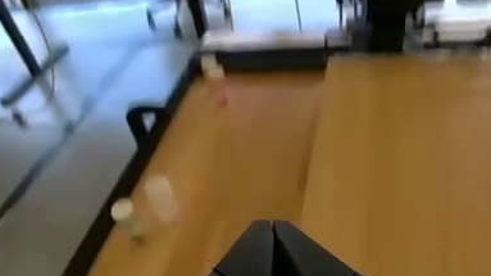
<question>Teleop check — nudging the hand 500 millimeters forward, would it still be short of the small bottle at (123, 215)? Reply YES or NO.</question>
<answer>NO.</answer>
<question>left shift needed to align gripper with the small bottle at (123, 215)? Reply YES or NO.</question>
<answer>YES.</answer>
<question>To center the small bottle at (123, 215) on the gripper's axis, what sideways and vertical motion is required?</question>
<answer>146 millimeters left and 170 millimeters down.</answer>
